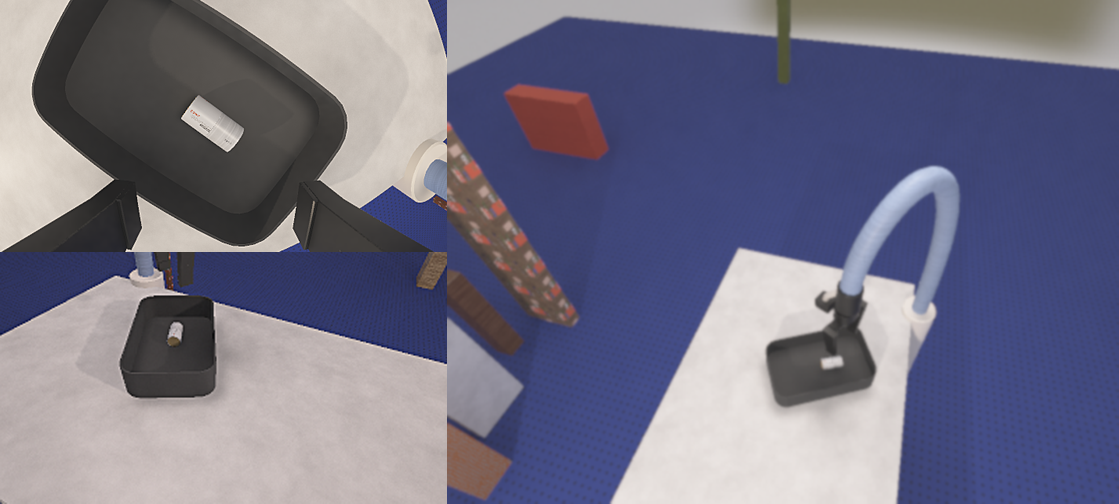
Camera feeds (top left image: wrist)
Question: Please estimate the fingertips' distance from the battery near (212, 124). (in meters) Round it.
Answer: 0.10 m.

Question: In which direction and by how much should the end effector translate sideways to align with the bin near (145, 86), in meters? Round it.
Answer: Around 0.07 m to the left.

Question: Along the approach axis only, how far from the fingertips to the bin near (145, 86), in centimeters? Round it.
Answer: Close to 13 cm.

